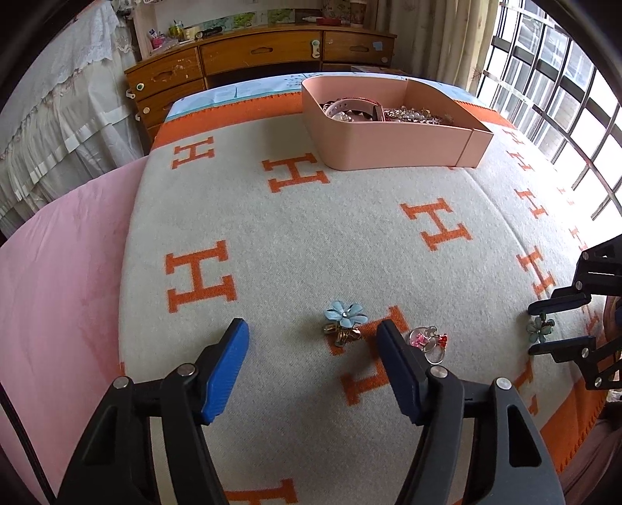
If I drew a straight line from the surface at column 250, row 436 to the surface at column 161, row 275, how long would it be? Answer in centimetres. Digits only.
11.5
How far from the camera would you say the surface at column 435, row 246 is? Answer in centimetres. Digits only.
15.0
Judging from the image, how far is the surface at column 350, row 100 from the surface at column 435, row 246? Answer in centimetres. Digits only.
15.2
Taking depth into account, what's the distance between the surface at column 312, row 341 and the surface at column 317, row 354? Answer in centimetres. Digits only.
0.7
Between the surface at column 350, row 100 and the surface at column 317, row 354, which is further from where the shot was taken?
surface at column 350, row 100
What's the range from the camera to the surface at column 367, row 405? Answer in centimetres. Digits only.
10.4
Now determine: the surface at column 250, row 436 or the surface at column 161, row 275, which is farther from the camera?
surface at column 161, row 275
